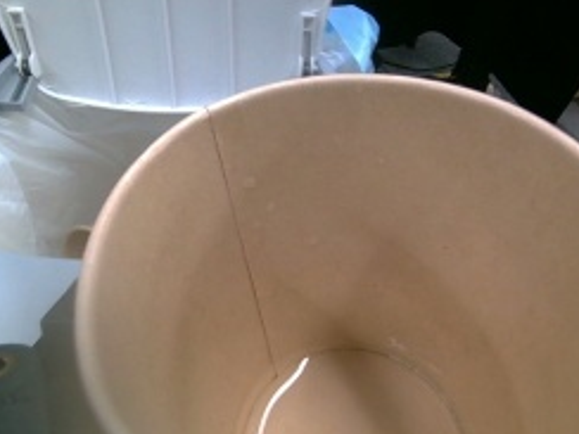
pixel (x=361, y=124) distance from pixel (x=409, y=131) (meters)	0.010
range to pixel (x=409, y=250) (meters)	0.136
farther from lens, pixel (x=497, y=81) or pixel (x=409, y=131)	pixel (x=497, y=81)
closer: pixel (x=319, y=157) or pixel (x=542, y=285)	pixel (x=542, y=285)
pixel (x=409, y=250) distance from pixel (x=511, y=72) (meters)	1.516
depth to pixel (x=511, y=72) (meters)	1.463
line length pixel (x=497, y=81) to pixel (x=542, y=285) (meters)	1.637
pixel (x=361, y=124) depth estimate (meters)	0.108
